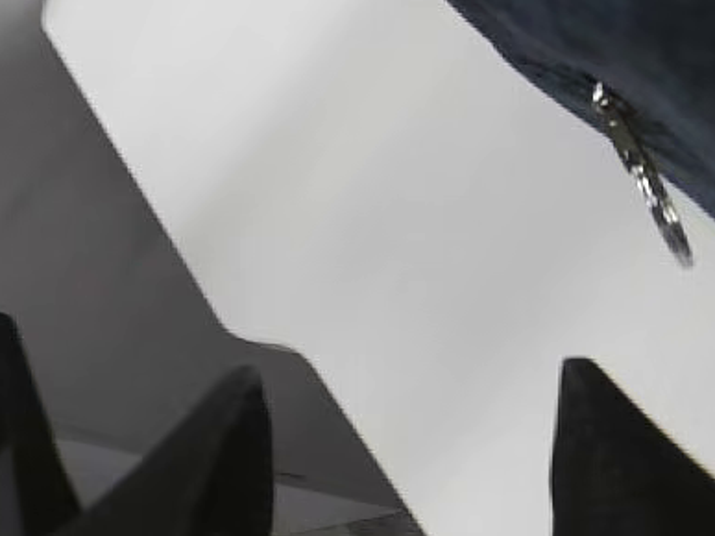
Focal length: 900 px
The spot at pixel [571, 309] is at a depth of 27.5 cm.
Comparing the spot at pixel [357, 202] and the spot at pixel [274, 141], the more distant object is the spot at pixel [274, 141].
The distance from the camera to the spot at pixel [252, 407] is 10.5 cm.
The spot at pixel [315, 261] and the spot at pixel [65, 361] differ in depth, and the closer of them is the spot at pixel [315, 261].
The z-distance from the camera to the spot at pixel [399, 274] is 33.7 cm.
